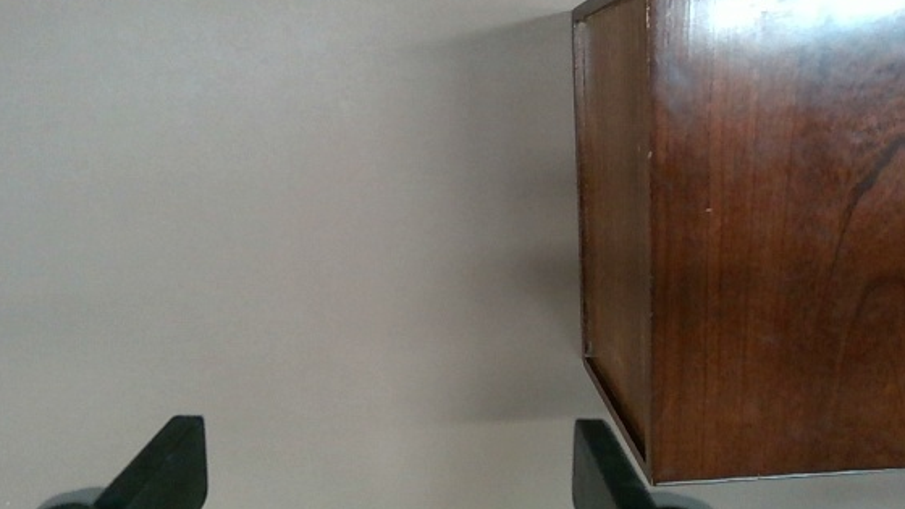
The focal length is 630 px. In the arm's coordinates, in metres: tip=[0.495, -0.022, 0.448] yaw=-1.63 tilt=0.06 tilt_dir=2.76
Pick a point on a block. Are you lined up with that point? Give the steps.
Block: pixel (758, 94)
Going straight down, the gripper lands at: (427, 210)
Offset right in the picture ≈ 0.207 m
Offset up in the picture ≈ 0.099 m
Picture right, in the arm's axes = (cos(yaw), sin(yaw)) = (cos(-1.63), sin(-1.63)) = (-0.059, -0.998)
Picture up, in the arm's axes = (-sin(yaw), cos(yaw)) = (0.998, -0.059)
Move = offset right * picture right + offset up * picture up = 0.207 * (-0.059, -0.998) + 0.099 * (0.998, -0.059) = (0.087, -0.212) m
Goal = tip + move = (0.495, -0.022) + (0.087, -0.212) = (0.582, -0.234) m
Distance to move = sqrt(0.087^2 + (-0.212)^2) = 0.229 m
Lined up (within 0.02 m)? 0.229 >= 0.02, so no
